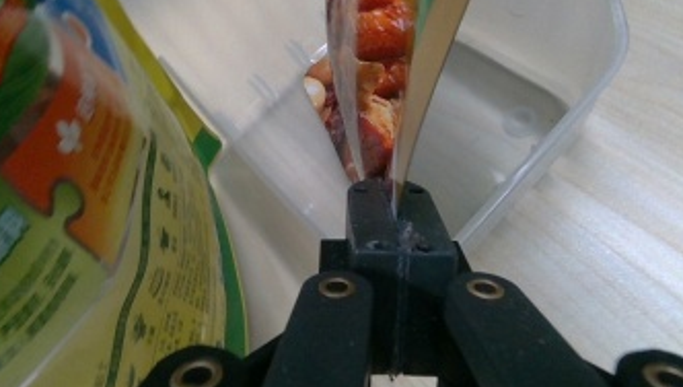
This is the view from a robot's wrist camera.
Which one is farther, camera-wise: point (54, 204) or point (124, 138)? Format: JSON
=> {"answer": "point (124, 138)"}
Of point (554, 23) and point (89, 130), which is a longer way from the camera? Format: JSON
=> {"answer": "point (554, 23)"}
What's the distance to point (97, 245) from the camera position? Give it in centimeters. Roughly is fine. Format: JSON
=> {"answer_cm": 9}
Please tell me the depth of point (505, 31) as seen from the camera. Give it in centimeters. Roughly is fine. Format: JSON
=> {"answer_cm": 19}
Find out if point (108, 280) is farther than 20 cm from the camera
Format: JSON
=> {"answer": false}
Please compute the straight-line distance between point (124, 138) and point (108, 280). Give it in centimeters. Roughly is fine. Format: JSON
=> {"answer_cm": 3}
